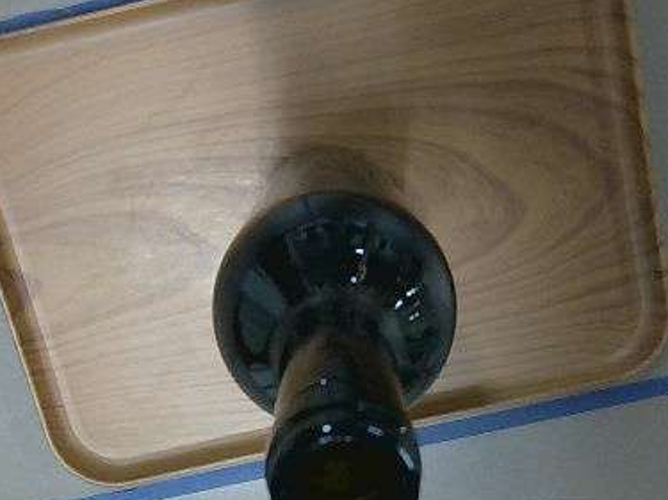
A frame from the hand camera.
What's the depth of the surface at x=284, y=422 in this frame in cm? The camera is 17.3 centimetres from the surface at x=284, y=422.
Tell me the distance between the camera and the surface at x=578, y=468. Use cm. It's roughly 42.7 centimetres from the lens.
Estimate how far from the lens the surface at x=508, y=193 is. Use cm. 39.2 centimetres or so.
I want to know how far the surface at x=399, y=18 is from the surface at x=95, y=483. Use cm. The distance is about 27.1 centimetres.
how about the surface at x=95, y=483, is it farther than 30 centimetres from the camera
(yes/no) yes
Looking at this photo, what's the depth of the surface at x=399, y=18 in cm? Somewhere near 37.2 centimetres.
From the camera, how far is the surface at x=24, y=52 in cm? Its depth is about 37.0 centimetres.
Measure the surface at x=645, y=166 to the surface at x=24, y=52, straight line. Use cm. About 29.1 centimetres, straight-line.
